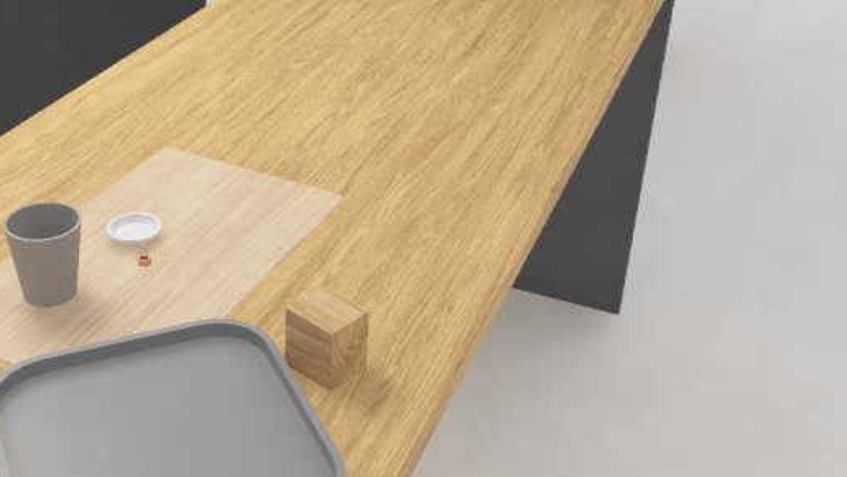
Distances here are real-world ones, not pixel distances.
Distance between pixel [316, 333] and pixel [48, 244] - 27cm
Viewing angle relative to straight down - 58 deg
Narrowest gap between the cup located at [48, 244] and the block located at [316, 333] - 22cm
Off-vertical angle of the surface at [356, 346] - 0 deg
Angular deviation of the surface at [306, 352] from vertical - 0 deg
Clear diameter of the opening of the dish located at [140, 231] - 5cm
